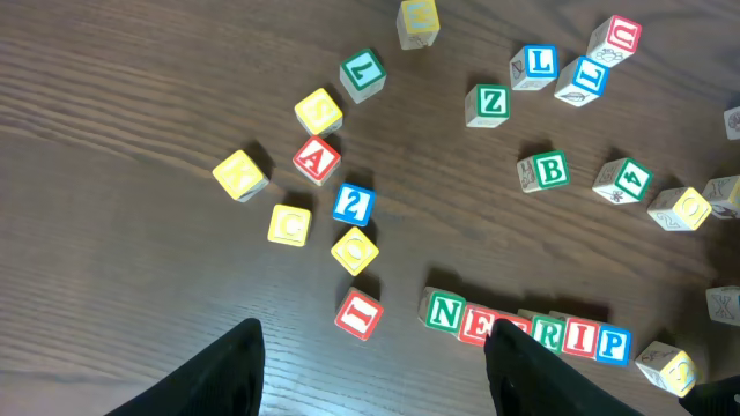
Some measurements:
[request] Quick one: depth of the point at (258, 105)? Answer in a sentence.
[reply] The point at (258, 105) has a depth from the camera of 13.3 in.
[request] Estimate the true distance between the point at (458, 379) and the point at (7, 135). Answer in a sentence.
[reply] A straight line from the point at (458, 379) to the point at (7, 135) would be 17.5 in long.
[request] please estimate depth for the point at (7, 135)
Answer in a sentence.
[reply] The range from the camera to the point at (7, 135) is 12.4 in.
